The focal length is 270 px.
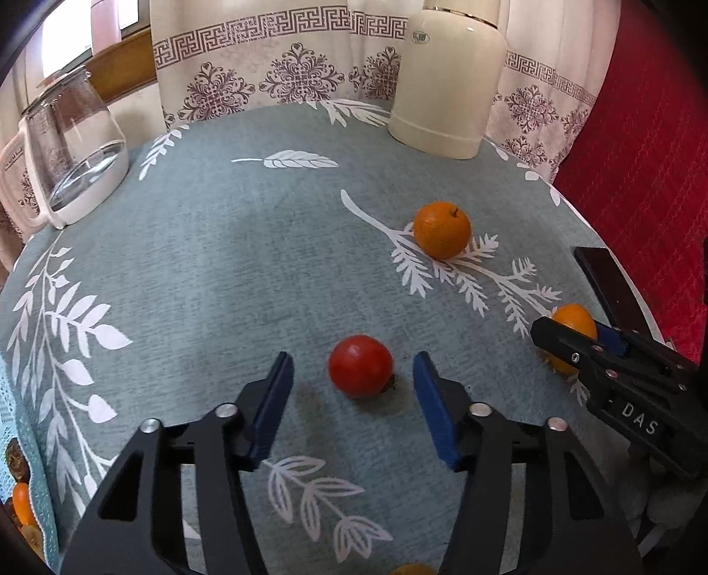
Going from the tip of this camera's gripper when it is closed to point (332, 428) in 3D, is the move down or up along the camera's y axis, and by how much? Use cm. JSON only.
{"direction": "down", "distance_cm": 3.0}

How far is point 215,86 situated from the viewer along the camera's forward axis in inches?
12.55

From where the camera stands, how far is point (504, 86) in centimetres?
46.3

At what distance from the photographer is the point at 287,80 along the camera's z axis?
0.361 meters

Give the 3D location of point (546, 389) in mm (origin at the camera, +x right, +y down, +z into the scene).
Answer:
(118, 61, 126)

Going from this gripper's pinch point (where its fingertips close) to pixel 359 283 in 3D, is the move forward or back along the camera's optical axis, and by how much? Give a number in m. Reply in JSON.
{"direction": "forward", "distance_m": 0.032}

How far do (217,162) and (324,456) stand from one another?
0.280 metres

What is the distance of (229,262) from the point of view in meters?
0.166

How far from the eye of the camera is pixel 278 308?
150 millimetres

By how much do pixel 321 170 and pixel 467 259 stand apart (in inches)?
5.84

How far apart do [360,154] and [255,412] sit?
25.9 centimetres

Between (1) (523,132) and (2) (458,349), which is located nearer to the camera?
(2) (458,349)

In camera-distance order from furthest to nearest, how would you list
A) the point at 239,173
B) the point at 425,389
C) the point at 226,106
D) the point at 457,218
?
the point at 226,106
the point at 239,173
the point at 457,218
the point at 425,389

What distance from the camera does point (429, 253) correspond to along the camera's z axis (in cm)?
17.5

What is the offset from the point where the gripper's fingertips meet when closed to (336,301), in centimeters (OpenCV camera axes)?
(-0.9, -2.8, 2.4)

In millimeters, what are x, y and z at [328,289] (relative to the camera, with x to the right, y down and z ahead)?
(-14, 0, 159)

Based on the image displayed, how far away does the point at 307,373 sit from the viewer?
13.0 cm

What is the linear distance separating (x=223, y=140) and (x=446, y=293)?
30.7cm

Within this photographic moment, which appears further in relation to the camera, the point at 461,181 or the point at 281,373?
the point at 461,181

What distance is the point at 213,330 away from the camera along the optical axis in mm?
139

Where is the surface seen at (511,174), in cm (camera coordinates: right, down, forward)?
(19.7, -14.3, 27.2)

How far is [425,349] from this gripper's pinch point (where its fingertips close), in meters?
0.041

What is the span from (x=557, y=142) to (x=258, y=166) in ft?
2.983

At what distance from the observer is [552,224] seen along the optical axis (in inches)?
8.76

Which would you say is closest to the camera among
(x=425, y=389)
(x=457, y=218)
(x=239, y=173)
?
(x=425, y=389)

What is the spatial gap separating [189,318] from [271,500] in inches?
4.35

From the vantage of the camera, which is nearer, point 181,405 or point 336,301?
point 181,405
